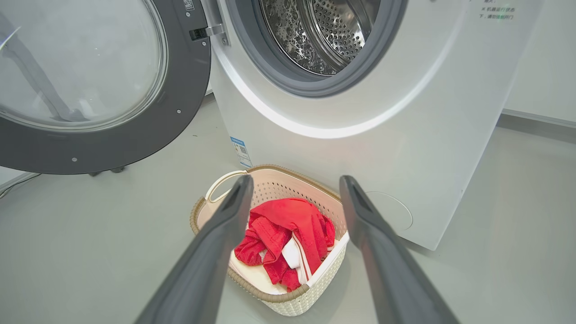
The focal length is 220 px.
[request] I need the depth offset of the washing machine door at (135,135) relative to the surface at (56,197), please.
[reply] Something like -15.0 in.
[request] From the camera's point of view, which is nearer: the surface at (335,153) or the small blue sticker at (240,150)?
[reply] The surface at (335,153) is nearer.
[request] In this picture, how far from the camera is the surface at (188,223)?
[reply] Its depth is about 24.2 in.
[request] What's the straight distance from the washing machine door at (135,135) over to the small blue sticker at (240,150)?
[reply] Estimated: 12.4 in.
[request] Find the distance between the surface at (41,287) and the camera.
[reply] Estimated at 20.0 in.
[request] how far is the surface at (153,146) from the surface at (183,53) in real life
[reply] 7.8 in
